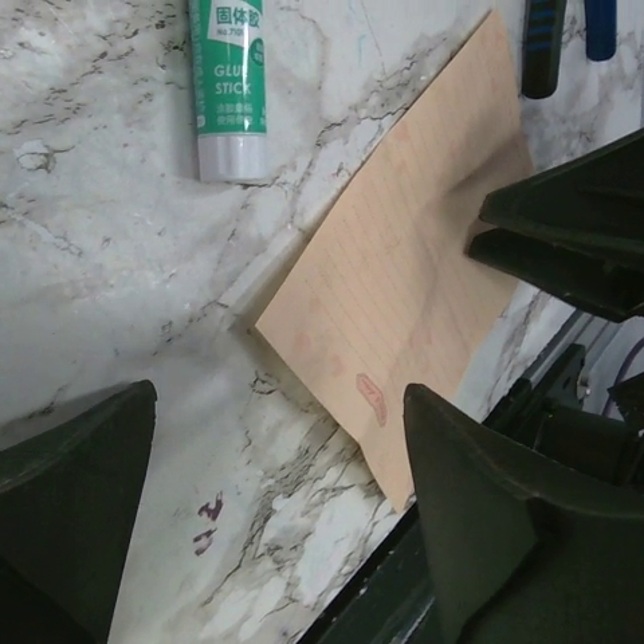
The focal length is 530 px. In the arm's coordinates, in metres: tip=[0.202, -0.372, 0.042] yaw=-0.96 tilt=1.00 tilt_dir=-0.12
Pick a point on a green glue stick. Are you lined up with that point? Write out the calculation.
Green glue stick: at (226, 26)
Going straight down, the gripper lands at: (210, 373)
Gap right in the image ≈ -0.006 m (measured parallel to the ground, though from here the point appears right of the landing spot)
Gap up in the image ≈ 0.097 m
Image right, in the arm's axes = (cos(yaw), sin(yaw)) = (cos(-0.96), sin(-0.96)) = (0.574, -0.819)
Image up, in the arm's axes = (-sin(yaw), cos(yaw)) = (0.819, 0.574)
Move = gap right · image right + gap up · image up = -0.006 · (0.574, -0.819) + 0.097 · (0.819, 0.574) = (0.076, 0.061) m
New position = tip + move = (0.202, -0.372) + (0.076, 0.061) = (0.278, -0.311) m
Distance to move = √(0.076² + 0.061²) = 0.097 m
Lined up (within 0.02 m)? 0.097 ≥ 0.02, so no
